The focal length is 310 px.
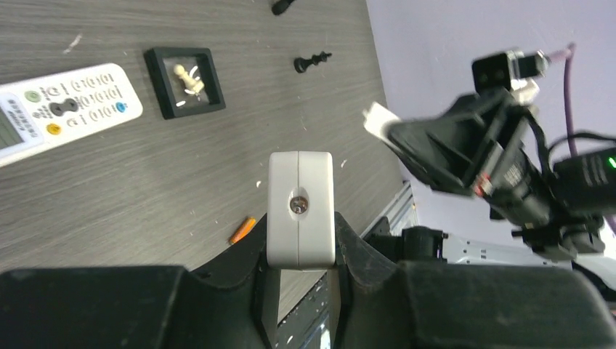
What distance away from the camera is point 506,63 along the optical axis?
298mm

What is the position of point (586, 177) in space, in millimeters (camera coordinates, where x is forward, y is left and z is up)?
(267, -240, -1)

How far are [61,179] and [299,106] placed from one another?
342 mm

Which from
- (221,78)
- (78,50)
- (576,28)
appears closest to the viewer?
(78,50)

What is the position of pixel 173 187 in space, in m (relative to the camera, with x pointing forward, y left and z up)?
(0.326, 0.140, -0.013)

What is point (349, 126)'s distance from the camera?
646 millimetres

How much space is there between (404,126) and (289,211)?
187mm

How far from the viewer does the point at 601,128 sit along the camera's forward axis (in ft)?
2.078

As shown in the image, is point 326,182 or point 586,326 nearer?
point 586,326

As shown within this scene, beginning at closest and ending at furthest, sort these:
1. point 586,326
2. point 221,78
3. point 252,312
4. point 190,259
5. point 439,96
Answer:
point 586,326 → point 252,312 → point 190,259 → point 221,78 → point 439,96

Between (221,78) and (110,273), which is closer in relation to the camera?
(110,273)

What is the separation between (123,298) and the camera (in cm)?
3.2

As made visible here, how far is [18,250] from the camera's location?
0.741 ft

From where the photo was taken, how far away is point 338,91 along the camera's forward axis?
2.036 ft

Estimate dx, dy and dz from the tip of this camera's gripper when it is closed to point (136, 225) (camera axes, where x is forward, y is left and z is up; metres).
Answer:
(0.144, 0.158, -0.028)

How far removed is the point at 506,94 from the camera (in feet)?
0.891

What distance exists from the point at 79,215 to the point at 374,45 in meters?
0.728

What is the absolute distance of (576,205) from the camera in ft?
0.908

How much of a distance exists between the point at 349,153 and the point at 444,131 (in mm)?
372

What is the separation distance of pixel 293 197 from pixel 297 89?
44.4 centimetres

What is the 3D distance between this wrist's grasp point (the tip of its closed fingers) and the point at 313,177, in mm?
57

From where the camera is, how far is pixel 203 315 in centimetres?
4.9

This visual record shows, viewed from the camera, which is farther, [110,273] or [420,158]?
[420,158]

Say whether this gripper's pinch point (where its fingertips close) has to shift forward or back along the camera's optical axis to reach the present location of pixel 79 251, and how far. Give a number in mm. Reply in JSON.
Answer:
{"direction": "forward", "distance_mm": 106}

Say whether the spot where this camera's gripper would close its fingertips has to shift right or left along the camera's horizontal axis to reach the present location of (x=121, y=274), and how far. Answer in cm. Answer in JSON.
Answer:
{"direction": "left", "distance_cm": 1.7}

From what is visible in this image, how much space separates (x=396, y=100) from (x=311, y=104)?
371 mm

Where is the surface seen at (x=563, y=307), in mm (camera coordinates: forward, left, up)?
(32, -26, -13)
